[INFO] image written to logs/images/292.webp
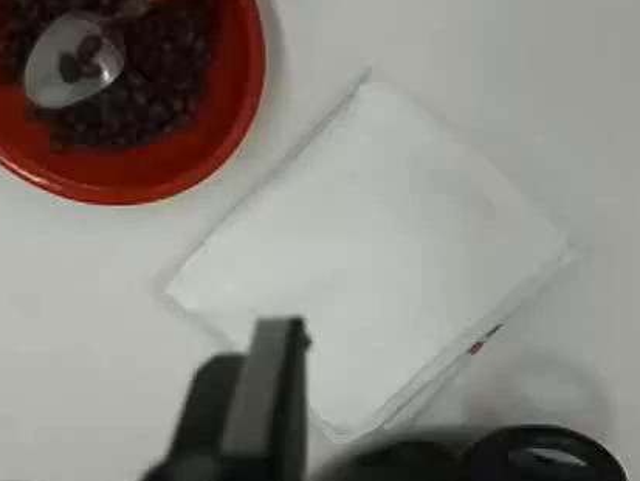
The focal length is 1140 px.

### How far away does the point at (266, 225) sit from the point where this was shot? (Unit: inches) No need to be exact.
24 in

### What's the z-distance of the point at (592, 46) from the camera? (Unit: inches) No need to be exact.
22 in

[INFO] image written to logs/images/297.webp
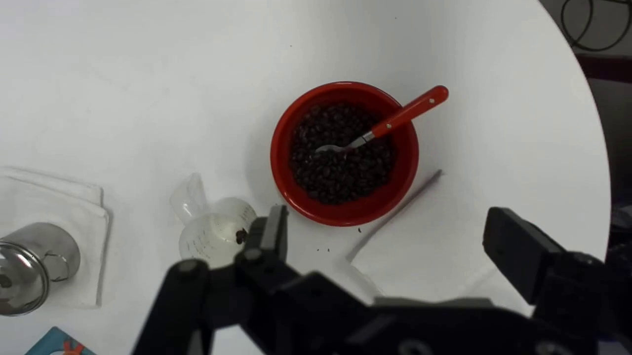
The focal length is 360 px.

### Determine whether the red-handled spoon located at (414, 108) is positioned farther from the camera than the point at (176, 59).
No

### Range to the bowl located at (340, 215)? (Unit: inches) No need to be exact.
17 in

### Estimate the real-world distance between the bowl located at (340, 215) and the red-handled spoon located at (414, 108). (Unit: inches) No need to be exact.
6 in

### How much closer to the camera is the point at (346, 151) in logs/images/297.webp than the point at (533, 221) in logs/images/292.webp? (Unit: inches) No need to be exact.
7 in

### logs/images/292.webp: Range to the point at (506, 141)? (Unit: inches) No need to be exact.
23 in

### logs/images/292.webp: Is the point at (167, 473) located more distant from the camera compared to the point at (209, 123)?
No

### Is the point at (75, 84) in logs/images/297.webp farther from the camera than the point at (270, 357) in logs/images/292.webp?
Yes

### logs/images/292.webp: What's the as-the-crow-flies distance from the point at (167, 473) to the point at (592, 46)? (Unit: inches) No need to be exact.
19 in

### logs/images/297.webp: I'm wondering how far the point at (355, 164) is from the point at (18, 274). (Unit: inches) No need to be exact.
16 in

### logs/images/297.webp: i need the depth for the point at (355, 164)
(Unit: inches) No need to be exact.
17 in

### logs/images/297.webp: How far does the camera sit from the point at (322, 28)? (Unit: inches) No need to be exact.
16 in

